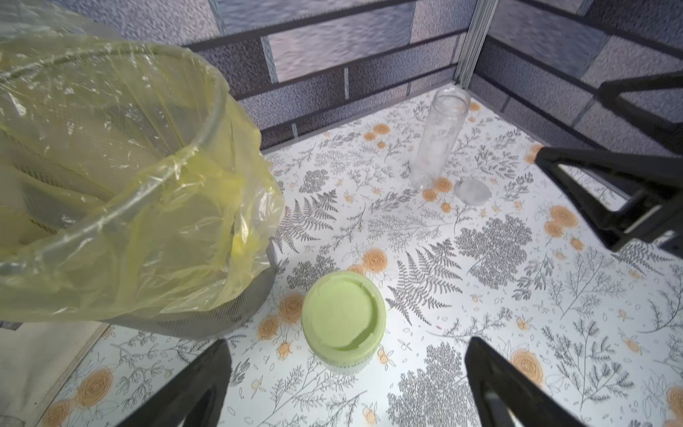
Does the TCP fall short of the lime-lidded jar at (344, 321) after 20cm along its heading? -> no
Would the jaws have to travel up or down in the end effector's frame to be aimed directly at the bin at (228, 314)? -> down
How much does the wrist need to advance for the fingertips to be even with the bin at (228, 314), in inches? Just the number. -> 6.1
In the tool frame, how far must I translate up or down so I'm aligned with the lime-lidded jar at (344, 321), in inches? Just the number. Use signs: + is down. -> 3.9
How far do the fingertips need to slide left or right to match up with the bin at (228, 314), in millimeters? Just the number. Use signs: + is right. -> -149
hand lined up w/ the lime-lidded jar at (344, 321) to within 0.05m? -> no
